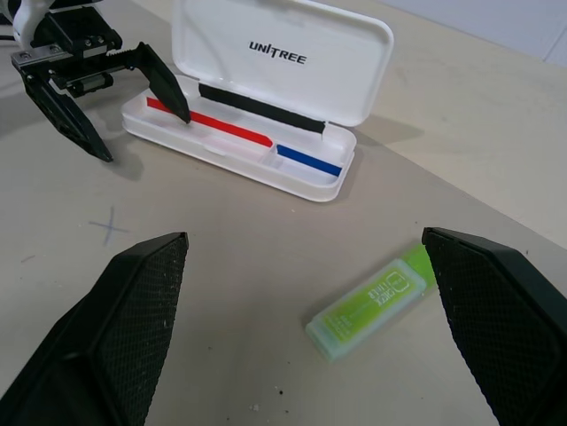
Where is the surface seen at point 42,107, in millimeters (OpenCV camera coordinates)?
(-178, -77, 259)

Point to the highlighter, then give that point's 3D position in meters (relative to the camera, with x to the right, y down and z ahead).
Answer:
(376, 301), at (0.057, 0.053, 0.207)

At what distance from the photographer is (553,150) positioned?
1.192ft

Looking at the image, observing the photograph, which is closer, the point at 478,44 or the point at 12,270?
the point at 12,270

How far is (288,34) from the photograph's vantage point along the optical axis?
0.303 meters

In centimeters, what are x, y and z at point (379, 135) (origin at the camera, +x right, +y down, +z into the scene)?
(10.0, -7.7, 35.4)

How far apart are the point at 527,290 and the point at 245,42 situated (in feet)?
1.035

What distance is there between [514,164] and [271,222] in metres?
0.255

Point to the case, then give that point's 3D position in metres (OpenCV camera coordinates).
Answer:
[265, 88], at (-0.014, -0.119, 0.338)

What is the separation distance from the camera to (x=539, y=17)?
530 millimetres

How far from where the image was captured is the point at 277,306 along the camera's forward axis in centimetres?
21.3

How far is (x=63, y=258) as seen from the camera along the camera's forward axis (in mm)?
218

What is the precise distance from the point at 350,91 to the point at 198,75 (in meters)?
0.152

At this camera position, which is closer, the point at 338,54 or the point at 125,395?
the point at 125,395

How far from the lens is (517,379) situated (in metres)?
0.064

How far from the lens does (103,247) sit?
0.226 metres

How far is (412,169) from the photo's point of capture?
32.1 cm

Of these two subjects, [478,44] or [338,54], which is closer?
[338,54]
